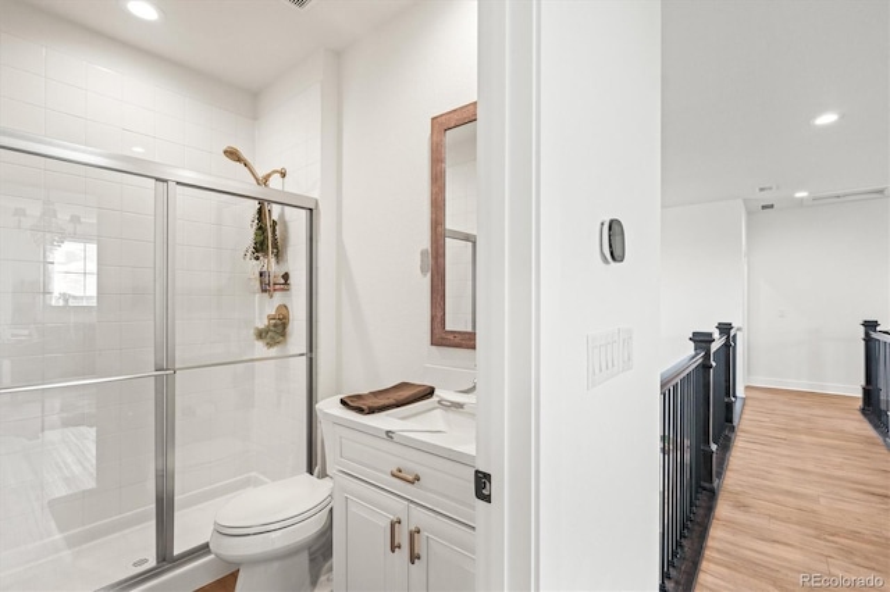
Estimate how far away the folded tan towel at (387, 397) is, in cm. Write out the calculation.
Endpoints: (345, 408), (434, 387)
True span: about 36.0 cm
Apparent span = sqrt((434 - 345)^2 + (408 - 387)^2) = 91 px
Focal length: about 440 px
Depth = focal length * true span / apparent span = 440 * 36.0 / 91 = 174.1 cm
